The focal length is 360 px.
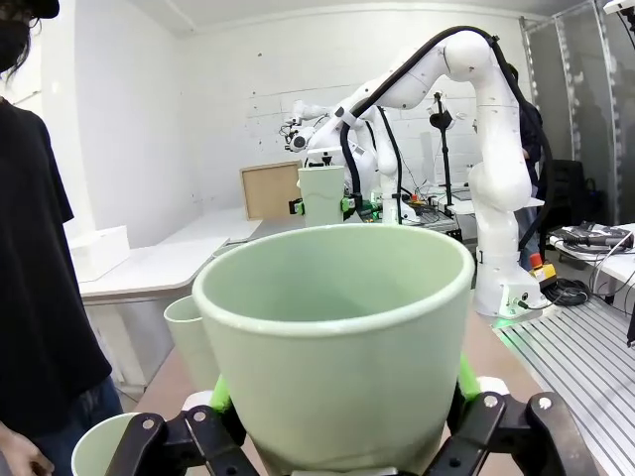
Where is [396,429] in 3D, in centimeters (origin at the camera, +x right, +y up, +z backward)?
(1.9, -4.5, -7.8)

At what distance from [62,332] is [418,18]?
4192 millimetres

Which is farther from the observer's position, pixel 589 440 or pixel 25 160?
pixel 25 160

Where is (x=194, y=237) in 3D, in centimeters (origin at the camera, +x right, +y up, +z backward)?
(-87.3, 4.9, -242.5)

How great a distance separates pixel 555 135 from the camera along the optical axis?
10.956 ft

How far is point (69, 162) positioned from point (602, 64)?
13.725 feet

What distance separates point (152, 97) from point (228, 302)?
3190 mm

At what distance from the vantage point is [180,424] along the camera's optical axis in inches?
3.57

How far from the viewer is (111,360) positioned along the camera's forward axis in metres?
1.86

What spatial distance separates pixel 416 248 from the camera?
11.6 cm

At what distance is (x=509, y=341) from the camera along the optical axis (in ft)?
2.50

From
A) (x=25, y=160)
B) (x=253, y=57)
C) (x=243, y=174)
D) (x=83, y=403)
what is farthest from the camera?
(x=253, y=57)

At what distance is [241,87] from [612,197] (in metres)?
3.98

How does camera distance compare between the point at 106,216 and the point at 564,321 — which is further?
the point at 106,216

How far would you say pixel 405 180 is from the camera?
3227 mm

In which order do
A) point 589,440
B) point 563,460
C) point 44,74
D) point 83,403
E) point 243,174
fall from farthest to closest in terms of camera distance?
point 243,174
point 44,74
point 83,403
point 589,440
point 563,460

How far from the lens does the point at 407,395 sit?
75mm

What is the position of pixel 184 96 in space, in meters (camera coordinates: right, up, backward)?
(-1.473, 1.606, -3.507)

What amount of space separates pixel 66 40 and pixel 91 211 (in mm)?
1034

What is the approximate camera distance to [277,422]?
0.257 ft

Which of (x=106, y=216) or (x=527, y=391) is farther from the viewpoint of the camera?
(x=106, y=216)

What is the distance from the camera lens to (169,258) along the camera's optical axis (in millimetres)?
1440

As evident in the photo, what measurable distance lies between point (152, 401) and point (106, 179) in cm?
191.1
